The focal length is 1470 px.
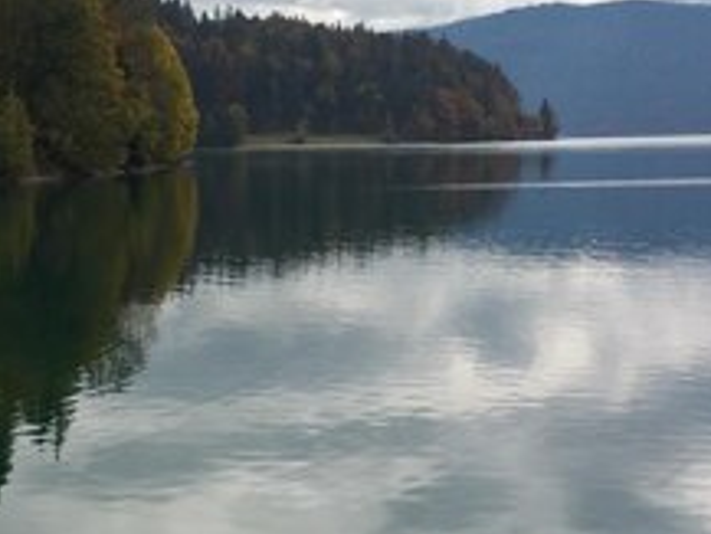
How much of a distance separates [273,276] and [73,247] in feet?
47.4

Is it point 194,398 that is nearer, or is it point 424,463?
point 424,463

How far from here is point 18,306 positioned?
53.0 metres

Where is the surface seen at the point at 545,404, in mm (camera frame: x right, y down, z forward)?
(4721, 3487, 38467)

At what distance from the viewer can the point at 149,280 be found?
2480 inches

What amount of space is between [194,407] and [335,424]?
3708mm

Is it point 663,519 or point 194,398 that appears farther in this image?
point 194,398

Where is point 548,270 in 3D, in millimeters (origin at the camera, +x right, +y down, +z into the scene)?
(8884, 147, 71100)

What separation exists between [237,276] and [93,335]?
1939 cm

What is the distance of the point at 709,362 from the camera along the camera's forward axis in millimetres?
45856

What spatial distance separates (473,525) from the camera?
2654cm

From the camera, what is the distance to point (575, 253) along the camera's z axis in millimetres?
79757

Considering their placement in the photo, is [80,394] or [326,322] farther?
[326,322]

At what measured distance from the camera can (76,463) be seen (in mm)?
29866

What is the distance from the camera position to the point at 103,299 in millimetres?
55782

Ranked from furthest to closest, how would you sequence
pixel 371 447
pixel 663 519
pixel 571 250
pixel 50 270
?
pixel 571 250 > pixel 50 270 > pixel 371 447 > pixel 663 519

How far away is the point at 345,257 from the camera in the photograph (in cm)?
7544

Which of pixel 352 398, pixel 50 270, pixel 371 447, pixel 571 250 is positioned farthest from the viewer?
pixel 571 250

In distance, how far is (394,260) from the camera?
74173mm

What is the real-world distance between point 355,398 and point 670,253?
147 feet

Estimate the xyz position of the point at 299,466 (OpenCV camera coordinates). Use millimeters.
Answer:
(-1171, 4128, 30546)

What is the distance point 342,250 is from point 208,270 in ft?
40.9

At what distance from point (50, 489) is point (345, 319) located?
26065mm
